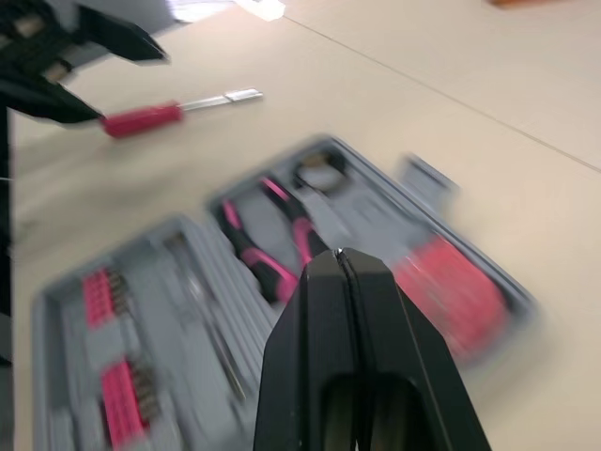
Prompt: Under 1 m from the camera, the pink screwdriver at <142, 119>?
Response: yes

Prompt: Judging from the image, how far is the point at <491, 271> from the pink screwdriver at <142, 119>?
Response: 0.371 m

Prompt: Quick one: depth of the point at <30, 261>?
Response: 0.309 m

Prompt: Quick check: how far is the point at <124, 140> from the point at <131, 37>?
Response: 0.155 m

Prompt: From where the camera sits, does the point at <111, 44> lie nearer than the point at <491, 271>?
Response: no

